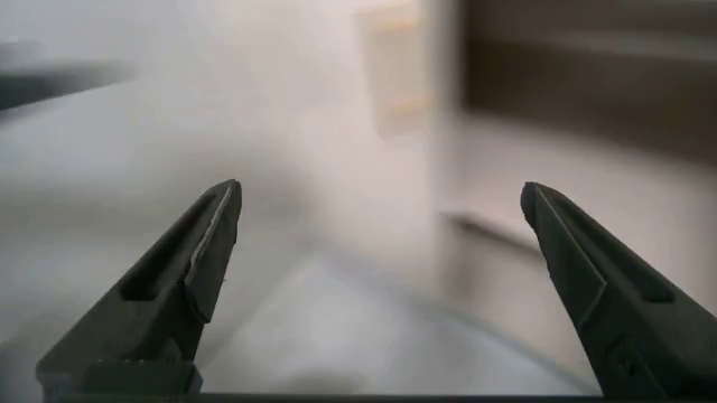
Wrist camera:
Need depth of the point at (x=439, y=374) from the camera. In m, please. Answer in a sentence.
Along the camera's viewing axis, the point at (x=439, y=374) is 0.73 meters out.
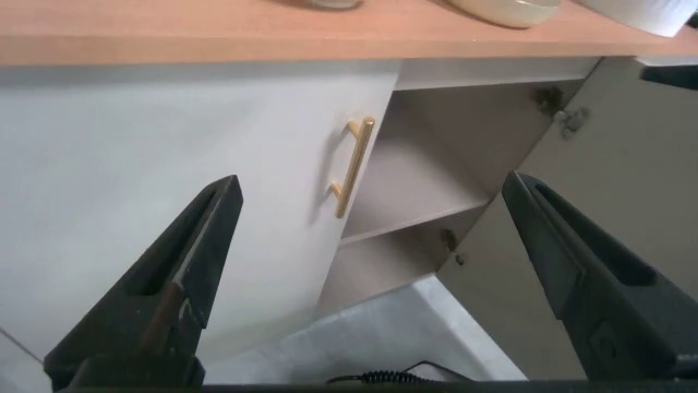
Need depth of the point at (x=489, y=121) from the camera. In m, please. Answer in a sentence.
Along the camera's viewing axis, the point at (x=489, y=121) is 0.73 meters out.
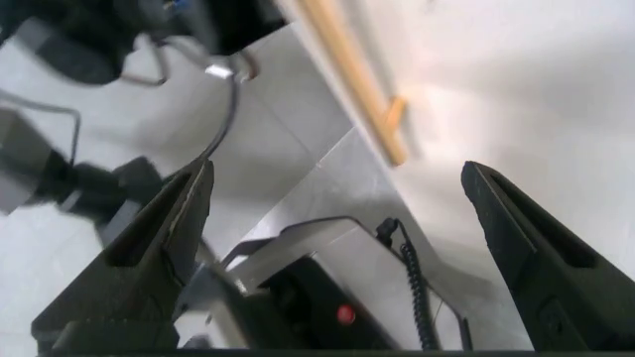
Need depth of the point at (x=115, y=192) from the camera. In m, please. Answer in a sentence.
Along the camera's viewing axis, the point at (x=115, y=192) is 0.50 meters out.
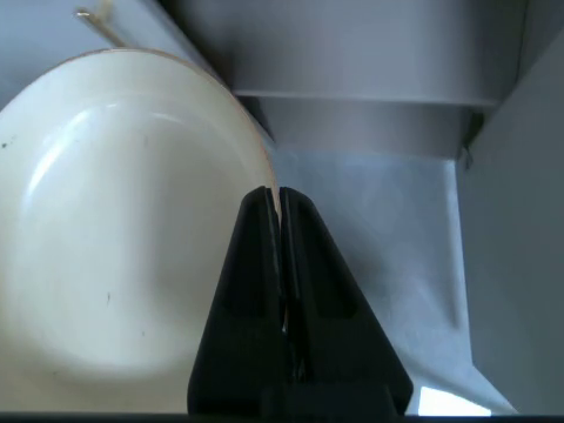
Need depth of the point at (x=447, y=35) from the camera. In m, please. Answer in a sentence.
Along the camera's viewing axis, the point at (x=447, y=35) is 0.55 meters out.
